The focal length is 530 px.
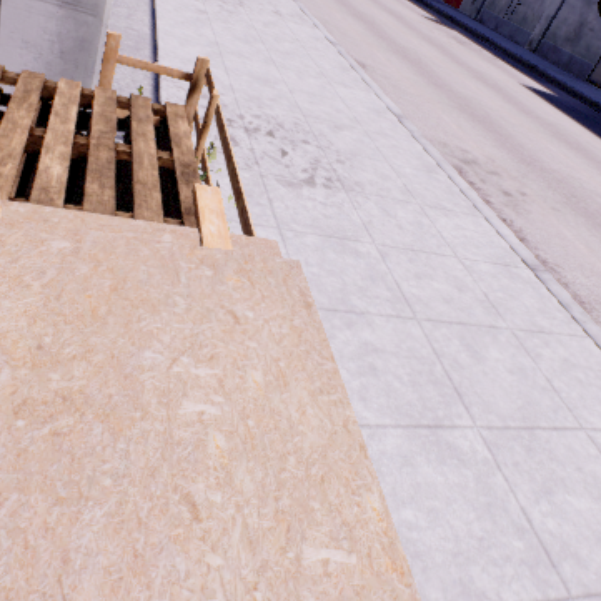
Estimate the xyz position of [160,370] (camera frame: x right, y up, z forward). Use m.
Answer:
(-0.46, -0.22, 1.83)

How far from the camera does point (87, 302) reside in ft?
6.30

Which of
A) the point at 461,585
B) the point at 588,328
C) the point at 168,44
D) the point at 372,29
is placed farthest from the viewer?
the point at 372,29

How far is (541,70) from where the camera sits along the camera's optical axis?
1062 inches

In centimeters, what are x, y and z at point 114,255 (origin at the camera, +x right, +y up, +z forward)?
(-75, 19, 214)

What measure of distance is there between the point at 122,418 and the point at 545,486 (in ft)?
12.8

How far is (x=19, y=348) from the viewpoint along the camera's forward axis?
1.69 metres

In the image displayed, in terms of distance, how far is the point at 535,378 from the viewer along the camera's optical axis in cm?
554

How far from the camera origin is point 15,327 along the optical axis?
1741 millimetres

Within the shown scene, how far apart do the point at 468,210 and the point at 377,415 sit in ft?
16.3

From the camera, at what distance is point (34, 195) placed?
3027 mm

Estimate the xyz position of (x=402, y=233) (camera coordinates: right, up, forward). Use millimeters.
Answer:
(1318, 899, 6886)

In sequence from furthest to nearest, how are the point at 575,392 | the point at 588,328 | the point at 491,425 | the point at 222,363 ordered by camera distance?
the point at 588,328
the point at 575,392
the point at 491,425
the point at 222,363

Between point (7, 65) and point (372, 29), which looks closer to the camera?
point (7, 65)

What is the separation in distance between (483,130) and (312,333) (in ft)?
43.3

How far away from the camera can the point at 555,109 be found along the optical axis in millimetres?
20206

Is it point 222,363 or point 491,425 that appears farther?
point 491,425

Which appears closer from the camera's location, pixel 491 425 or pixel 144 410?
pixel 144 410

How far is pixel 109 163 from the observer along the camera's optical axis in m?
3.54

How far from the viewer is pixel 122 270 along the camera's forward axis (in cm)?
210

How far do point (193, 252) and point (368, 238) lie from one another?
4368mm

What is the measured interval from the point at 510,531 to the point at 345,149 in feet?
19.8

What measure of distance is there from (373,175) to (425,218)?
1.13 m
